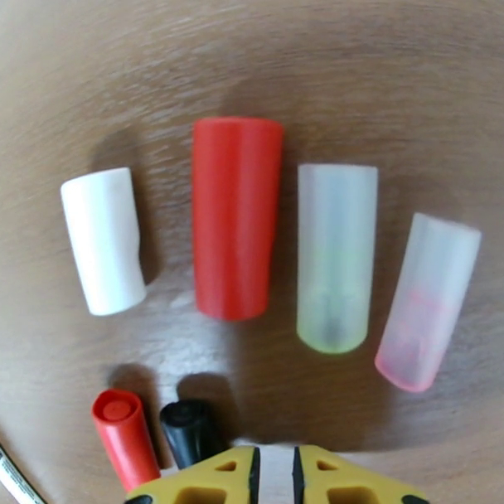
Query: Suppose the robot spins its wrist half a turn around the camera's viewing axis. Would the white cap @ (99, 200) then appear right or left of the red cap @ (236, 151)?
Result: right
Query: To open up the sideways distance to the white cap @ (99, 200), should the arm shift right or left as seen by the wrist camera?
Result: right
